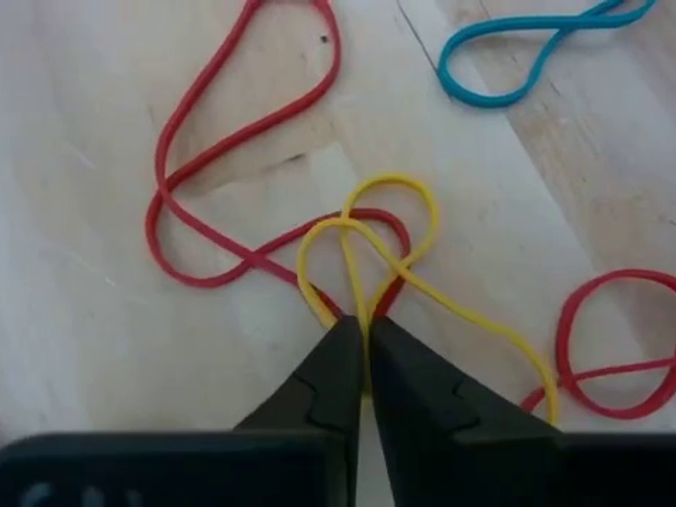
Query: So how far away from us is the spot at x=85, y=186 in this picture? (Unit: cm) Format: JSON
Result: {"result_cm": 11.4}
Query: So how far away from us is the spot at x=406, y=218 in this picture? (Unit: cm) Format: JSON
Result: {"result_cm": 11.8}
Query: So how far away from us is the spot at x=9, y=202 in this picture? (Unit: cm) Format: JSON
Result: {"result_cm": 11.2}
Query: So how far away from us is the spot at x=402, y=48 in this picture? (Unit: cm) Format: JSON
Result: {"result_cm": 12.9}
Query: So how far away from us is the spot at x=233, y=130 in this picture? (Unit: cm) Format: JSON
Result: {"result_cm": 12.0}
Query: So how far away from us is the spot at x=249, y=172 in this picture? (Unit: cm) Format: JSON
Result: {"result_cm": 11.8}
